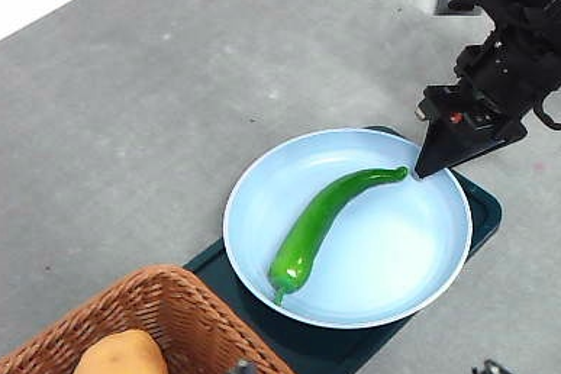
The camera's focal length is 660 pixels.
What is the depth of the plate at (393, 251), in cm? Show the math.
Physical span ≈ 20.2 cm
Edge pixels: (223, 229), (471, 229)
Span in pixels = 471 - 223 = 248 px
Distance = focal length × physical span / span in pixels = 660 × 20.2 / 248 = 53.8 cm
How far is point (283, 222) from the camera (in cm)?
56.1
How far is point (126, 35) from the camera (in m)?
0.705
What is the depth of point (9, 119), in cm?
63.3
